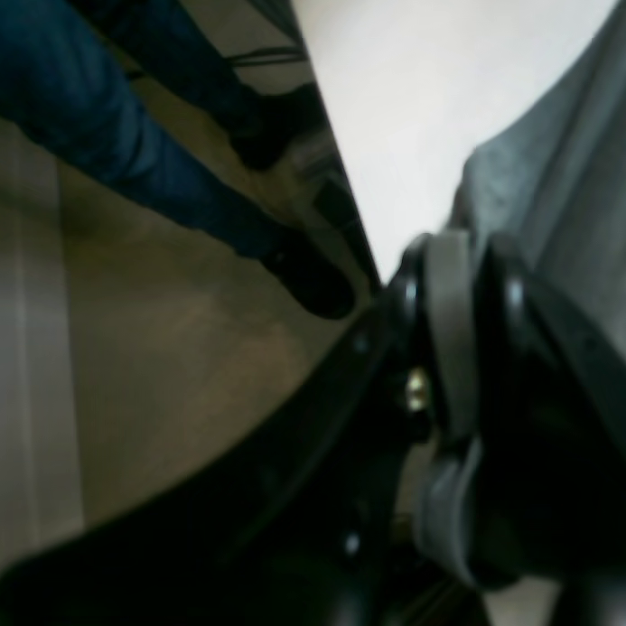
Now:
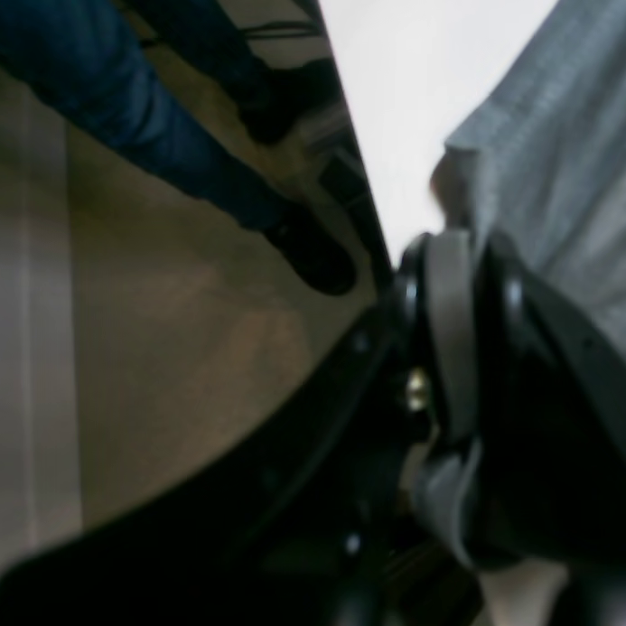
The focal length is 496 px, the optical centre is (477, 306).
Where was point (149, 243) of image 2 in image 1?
[145, 274]
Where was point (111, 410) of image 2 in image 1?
[112, 444]
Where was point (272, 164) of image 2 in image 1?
[265, 191]
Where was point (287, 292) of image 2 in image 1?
[286, 317]
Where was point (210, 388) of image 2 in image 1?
[212, 418]
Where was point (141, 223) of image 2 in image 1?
[137, 254]
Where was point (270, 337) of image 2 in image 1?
[270, 364]
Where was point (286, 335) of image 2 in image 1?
[286, 361]
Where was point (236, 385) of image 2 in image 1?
[237, 414]
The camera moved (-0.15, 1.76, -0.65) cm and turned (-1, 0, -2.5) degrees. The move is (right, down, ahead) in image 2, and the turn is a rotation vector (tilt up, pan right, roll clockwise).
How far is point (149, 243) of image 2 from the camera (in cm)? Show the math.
In image 1: (145, 274)
Lens distortion: small
Without the rotation = (145, 274) rotated by (1, 0, 2.5) degrees = (146, 251)
Parallax in y = 251 - 243 = 8 px, too small to triangulate
Estimated depth ≈ 110.5 cm
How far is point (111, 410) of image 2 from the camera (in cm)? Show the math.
In image 1: (112, 444)
Lens distortion: small
Without the rotation = (112, 444) rotated by (1, 0, 2.5) degrees = (108, 419)
Parallax in y = 419 - 410 = 9 px, too small to triangulate
Estimated depth ≈ 104.0 cm
